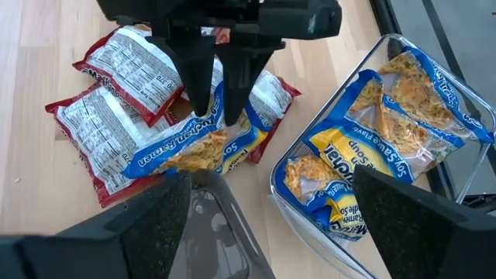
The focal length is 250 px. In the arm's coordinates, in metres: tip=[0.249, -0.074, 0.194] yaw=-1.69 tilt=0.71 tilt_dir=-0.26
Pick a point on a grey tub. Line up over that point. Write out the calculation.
Grey tub: at (225, 225)
Where the gripper would land: (235, 211)
Gap right in the image ≈ -0.011 m
Gap up in the image ≈ -0.016 m
Image right, in the arm's axes = (cos(yaw), sin(yaw)) = (cos(-1.69), sin(-1.69)) = (-0.119, -0.993)
Image up, in the arm's axes = (-sin(yaw), cos(yaw)) = (0.993, -0.119)
Move = gap right × image right + gap up × image up = -0.011 × (-0.119, -0.993) + (-0.016) × (0.993, -0.119) = (-0.015, 0.013) m
Goal = tip + move = (0.249, -0.074) + (-0.015, 0.013) = (0.234, -0.061) m
Distance to move = √((-0.015)² + 0.013²) = 0.01985 m
Already lined up (within 0.02 m)? 0.01985 < 0.02, so yes
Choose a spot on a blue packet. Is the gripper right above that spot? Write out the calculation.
Blue packet: at (186, 151)
Where the gripper would land: (235, 211)
Gap right in the image ≈ -0.053 m
Gap up in the image ≈ 0.049 m
Image right, in the arm's axes = (cos(yaw), sin(yaw)) = (cos(-1.69), sin(-1.69)) = (-0.119, -0.993)
Image up, in the arm's axes = (-sin(yaw), cos(yaw)) = (0.993, -0.119)
Move = gap right × image right + gap up × image up = -0.053 × (-0.119, -0.993) + 0.049 × (0.993, -0.119) = (0.055, 0.047) m
Goal = tip + move = (0.249, -0.074) + (0.055, 0.047) = (0.304, -0.027) m
Distance to move = √(0.055² + 0.047²) = 0.072 m
Lined up (within 0.02 m)? 0.072 ≥ 0.02, so no
